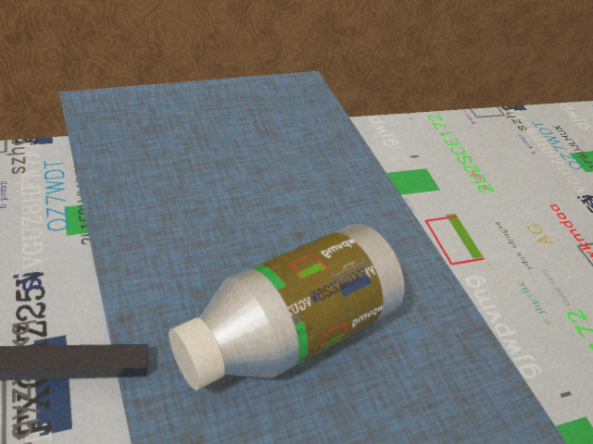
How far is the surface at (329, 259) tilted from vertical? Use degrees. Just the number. 85
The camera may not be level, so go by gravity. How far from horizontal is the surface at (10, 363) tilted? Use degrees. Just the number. 0
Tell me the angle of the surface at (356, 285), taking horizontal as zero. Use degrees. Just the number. 34
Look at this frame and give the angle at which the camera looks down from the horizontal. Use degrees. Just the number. 47
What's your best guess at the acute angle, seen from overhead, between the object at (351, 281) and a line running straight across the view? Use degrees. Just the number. 34
